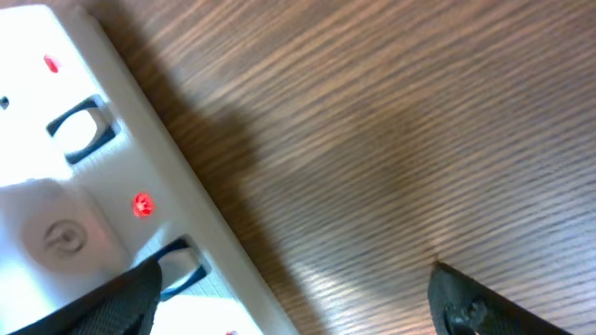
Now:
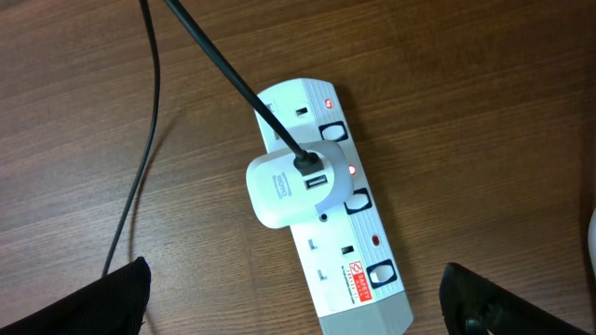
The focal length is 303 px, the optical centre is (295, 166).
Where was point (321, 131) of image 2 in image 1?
[54, 140]
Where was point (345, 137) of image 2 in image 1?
[109, 135]
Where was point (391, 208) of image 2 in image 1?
[277, 244]
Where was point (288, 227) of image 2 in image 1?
hidden
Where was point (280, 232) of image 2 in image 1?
hidden
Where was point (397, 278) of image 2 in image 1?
out of view
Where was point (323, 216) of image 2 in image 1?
hidden
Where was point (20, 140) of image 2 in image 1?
out of view
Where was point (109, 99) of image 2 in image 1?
out of view
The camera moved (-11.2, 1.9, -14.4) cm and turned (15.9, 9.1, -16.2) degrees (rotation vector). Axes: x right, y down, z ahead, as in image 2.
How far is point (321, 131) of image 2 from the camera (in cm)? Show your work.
Same point in image 1: (54, 140)
Lens distortion: small
With the camera's turn undone = (54, 140) rotated by (-15.9, -9.1, 16.2) degrees = (-23, 143)
Shift in x = -23 − 321 = -344 px
Pixels from centre = -23 − 295 = -318 px
Depth = (focal length × move right − pixels from centre × move ahead) ÷ shift = (303 × (-11.2) − (-318) × (-14.4)) ÷ (-344) = (-3393.6 − 4579.2) ÷ (-344) = -7972.8 ÷ (-344) = 23.2 cm
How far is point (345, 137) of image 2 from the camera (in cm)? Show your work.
Same point in image 1: (109, 135)
Lens distortion: small
With the camera's turn undone = (109, 135) rotated by (-15.9, -9.1, 16.2) degrees = (45, 156)
Shift in x = 45 − 345 = -300 px
Pixels from centre = 45 − 295 = -250 px
Depth = (focal length × move right − pixels from centre × move ahead) ÷ shift = (303 × (-11.2) − (-250) × (-14.4)) ÷ (-300) = (-3393.6 − 3600) ÷ (-300) = -6993.6 ÷ (-300) = 23.3 cm
